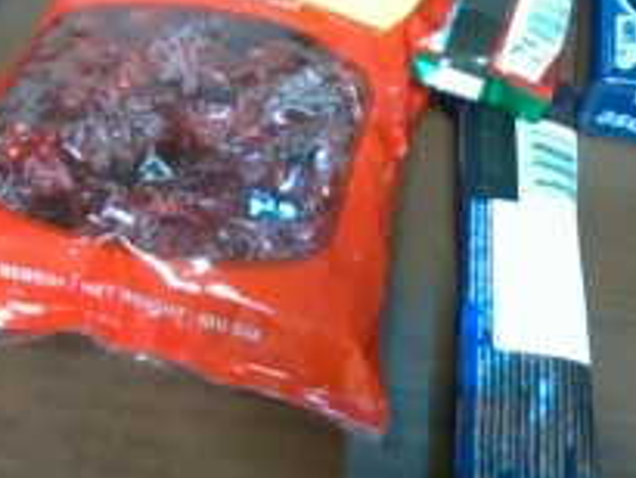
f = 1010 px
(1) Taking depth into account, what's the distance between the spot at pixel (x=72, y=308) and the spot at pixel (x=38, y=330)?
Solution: 9 millimetres
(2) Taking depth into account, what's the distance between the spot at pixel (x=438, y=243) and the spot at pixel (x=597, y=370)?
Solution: 51 millimetres
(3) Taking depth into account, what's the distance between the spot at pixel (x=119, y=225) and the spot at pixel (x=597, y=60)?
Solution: 140 millimetres
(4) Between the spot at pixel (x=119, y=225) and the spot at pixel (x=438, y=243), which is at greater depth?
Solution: the spot at pixel (x=438, y=243)
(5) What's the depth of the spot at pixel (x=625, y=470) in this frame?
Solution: 223 millimetres
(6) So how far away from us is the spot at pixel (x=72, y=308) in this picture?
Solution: 201 millimetres
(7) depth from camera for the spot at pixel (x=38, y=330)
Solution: 204 millimetres
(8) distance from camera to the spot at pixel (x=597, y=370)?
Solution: 239 millimetres
